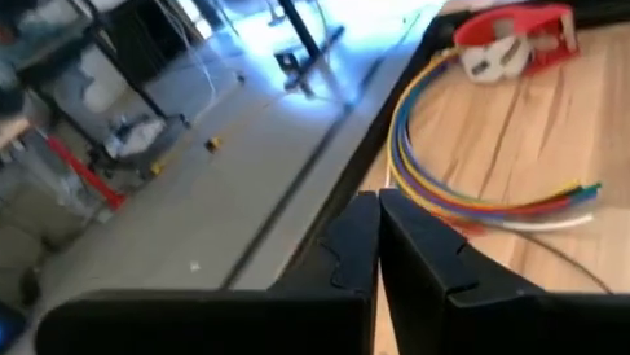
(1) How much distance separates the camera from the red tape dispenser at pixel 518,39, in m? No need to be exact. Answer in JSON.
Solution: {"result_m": 0.48}
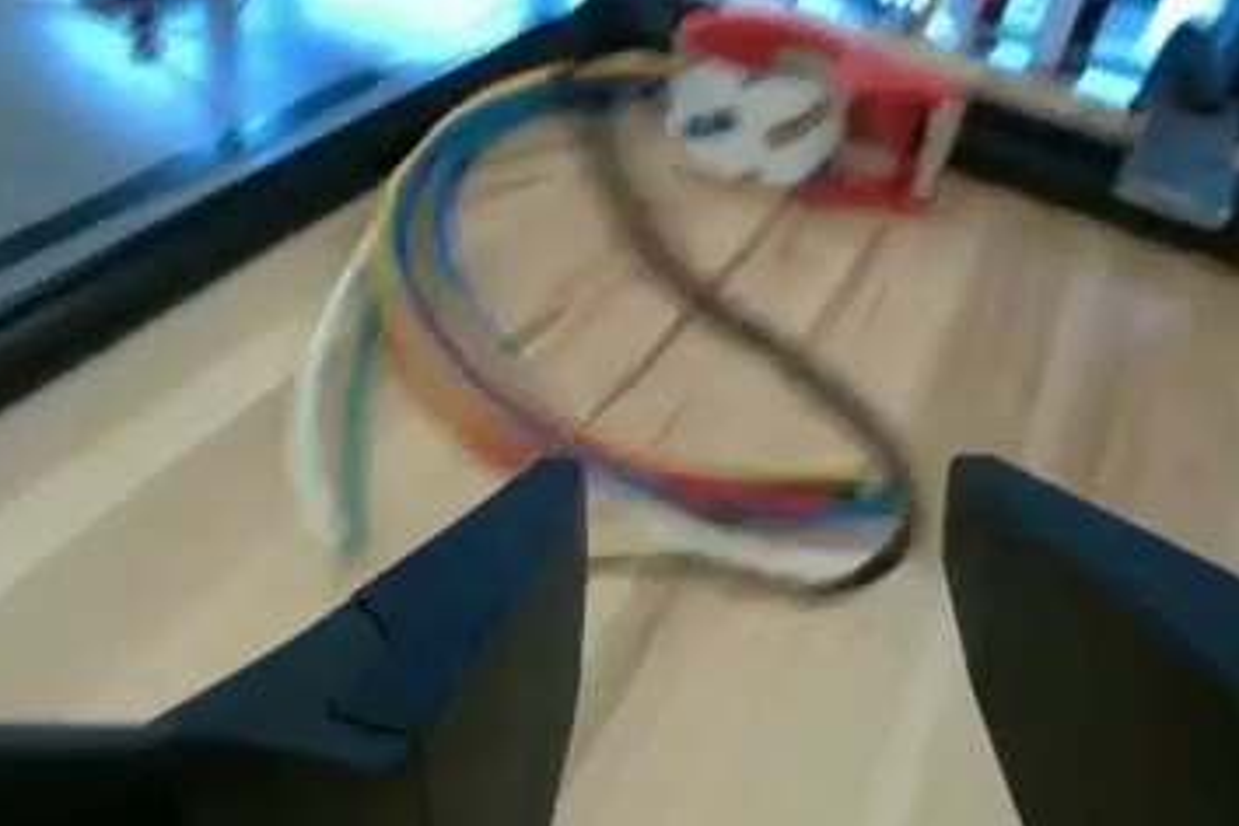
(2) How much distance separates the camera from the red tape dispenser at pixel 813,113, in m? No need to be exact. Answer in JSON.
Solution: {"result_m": 0.50}
